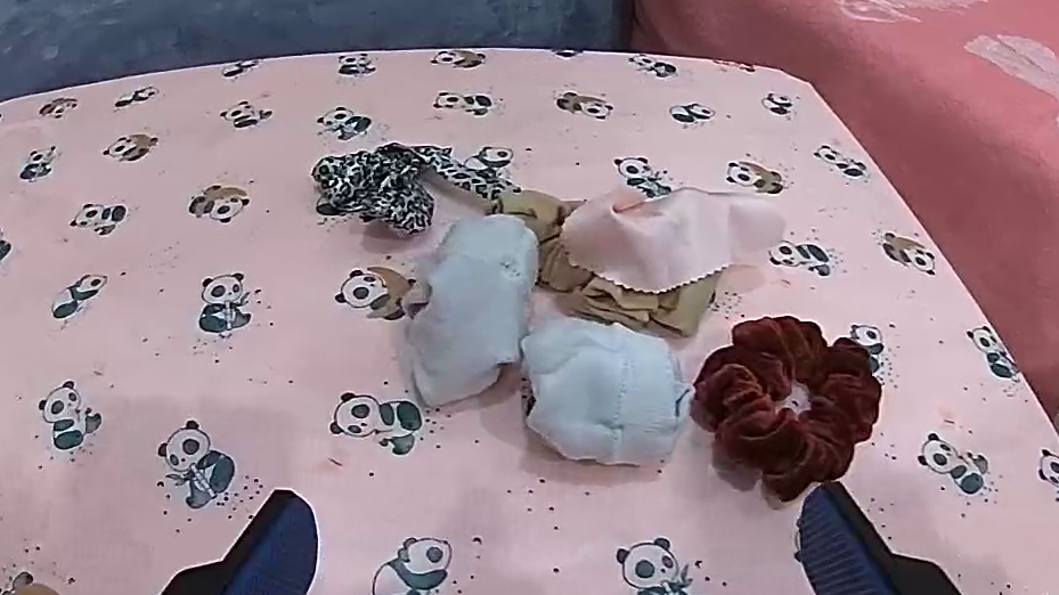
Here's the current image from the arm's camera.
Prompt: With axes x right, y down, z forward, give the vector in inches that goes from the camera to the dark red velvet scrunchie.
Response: (2.8, 1.3, 10.3)

